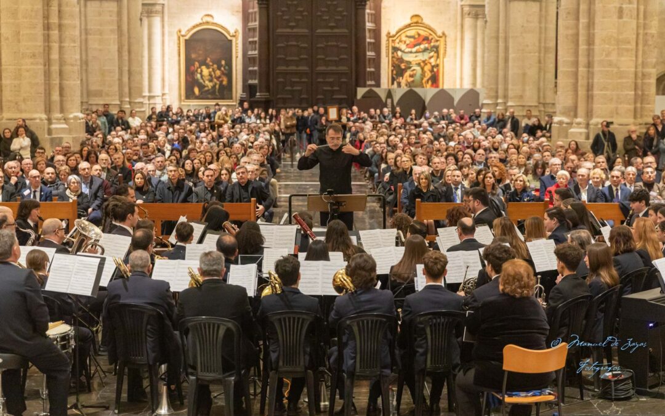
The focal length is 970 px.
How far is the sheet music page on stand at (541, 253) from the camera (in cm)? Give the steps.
Opposite edges: (541, 239), (541, 272)
Real size ≈ 32.0 cm
Size in the image = 272 − 239 = 33 px
Distance from the camera = focal length × real size / size in the image = 970 × 32.0 / 33 = 940.6 cm
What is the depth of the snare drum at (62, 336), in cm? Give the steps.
Opposite edges: (66, 323), (66, 354)
Real size ≈ 25.3 cm
Size in the image = 354 − 323 = 31 px
Distance from the camera = focal length × real size / size in the image = 970 × 25.3 / 31 = 791.6 cm
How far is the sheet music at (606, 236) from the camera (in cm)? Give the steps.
Opposite edges: (609, 225), (606, 243)
Real size ≈ 20.1 cm
Size in the image = √((609 − 606)² + (243 − 225)²) = 18 px
Distance from the camera = focal length × real size / size in the image = 970 × 20.1 / 18 = 1083.2 cm
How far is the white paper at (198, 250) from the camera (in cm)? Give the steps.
Opposite edges: (185, 251), (215, 249)
Real size ≈ 29.4 cm
Size in the image = √((215 − 185)² + (251 − 249)²) = 30 px
Distance from the camera = focal length × real size / size in the image = 970 × 29.4 / 30 = 950.6 cm
